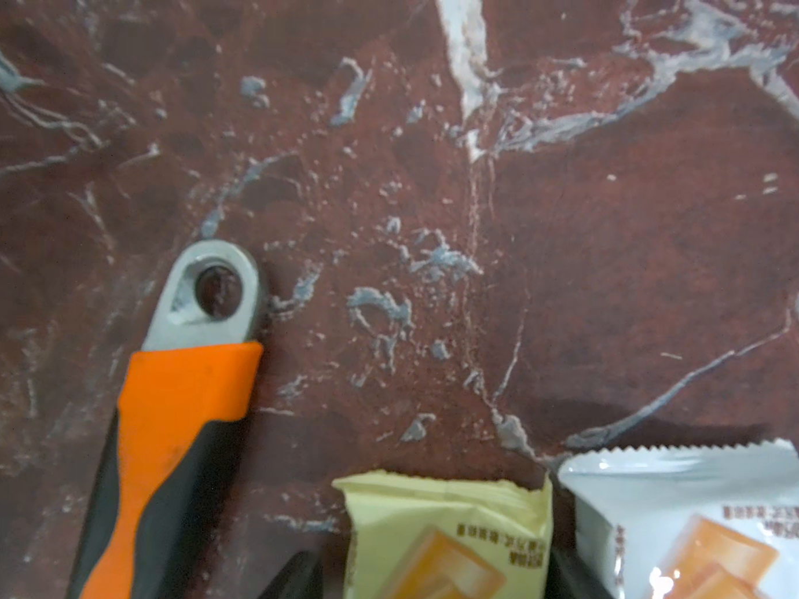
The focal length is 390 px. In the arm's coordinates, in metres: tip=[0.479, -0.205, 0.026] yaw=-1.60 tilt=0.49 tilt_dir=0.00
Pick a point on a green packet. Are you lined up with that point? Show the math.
Green packet: pixel (447, 562)
Where the gripper would land: (432, 565)
Error right in the image ≈ 0.004 m
Error up in the image ≈ 0.006 m
Image right, in the arm's axes = (cos(yaw), sin(yaw)) = (cos(-1.60), sin(-1.60)) = (-0.029, -1.000)
Image up, in the arm's axes = (-sin(yaw), cos(yaw)) = (1.000, -0.029)
Move = error right × image right + error up × image up = 0.004 × (-0.029, -1.000) + 0.006 × (1.000, -0.029) = (0.006, -0.004) m
New position = tip + move = (0.479, -0.205) + (0.006, -0.004) = (0.485, -0.209) m
Length of the move = √(0.006² + (-0.004)²) = 0.007 m
Lined up (within 0.02 m)? 0.007 < 0.02, so yes
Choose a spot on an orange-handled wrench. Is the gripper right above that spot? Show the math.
Orange-handled wrench: pixel (173, 444)
Where the gripper would land: (432, 565)
Error right in the image ≈ -0.059 m
Error up in the image ≈ 0.030 m
Image right, in the arm's axes = (cos(yaw), sin(yaw)) = (cos(-1.60), sin(-1.60)) = (-0.029, -1.000)
Image up, in the arm's axes = (-sin(yaw), cos(yaw)) = (1.000, -0.029)
Move = error right × image right + error up × image up = -0.059 × (-0.029, -1.000) + 0.030 × (1.000, -0.029) = (0.032, 0.058) m
New position = tip + move = (0.479, -0.205) + (0.032, 0.058) = (0.511, -0.147) m
Length of the move = √(0.032² + 0.058²) = 0.066 m
Lined up (within 0.02 m)? 0.066 ≥ 0.02, so no
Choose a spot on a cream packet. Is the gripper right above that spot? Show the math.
Cream packet: pixel (694, 522)
Where the gripper would land: (432, 565)
Error right in the image ≈ 0.057 m
Error up in the image ≈ 0.015 m
Image right, in the arm's axes = (cos(yaw), sin(yaw)) = (cos(-1.60), sin(-1.60)) = (-0.029, -1.000)
Image up, in the arm's axes = (-sin(yaw), cos(yaw)) = (1.000, -0.029)
Move = error right × image right + error up × image up = 0.057 × (-0.029, -1.000) + 0.015 × (1.000, -0.029) = (0.013, -0.057) m
New position = tip + move = (0.479, -0.205) + (0.013, -0.057) = (0.492, -0.262) m
Length of the move = √(0.013² + (-0.057)²) = 0.058 m
Lined up (within 0.02 m)? 0.058 ≥ 0.02, so no
